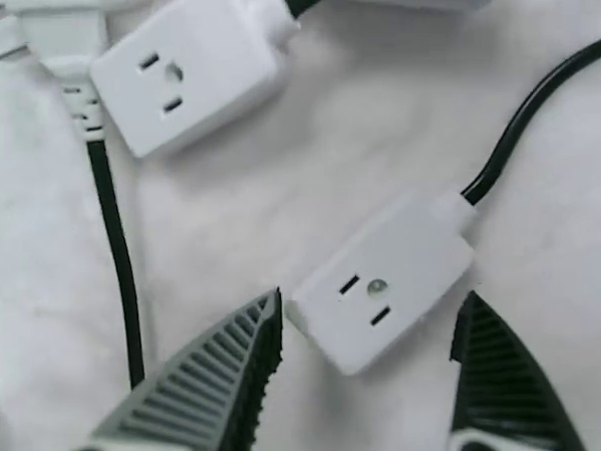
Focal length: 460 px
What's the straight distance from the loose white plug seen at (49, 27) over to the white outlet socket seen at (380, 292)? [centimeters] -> about 10.9 centimeters
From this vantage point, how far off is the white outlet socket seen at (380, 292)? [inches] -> about 4.8 inches
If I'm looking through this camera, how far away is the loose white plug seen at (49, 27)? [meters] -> about 0.115 meters
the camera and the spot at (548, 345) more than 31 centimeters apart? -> no
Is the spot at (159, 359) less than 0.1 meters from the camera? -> no
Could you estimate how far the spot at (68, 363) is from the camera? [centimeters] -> about 16.6 centimeters
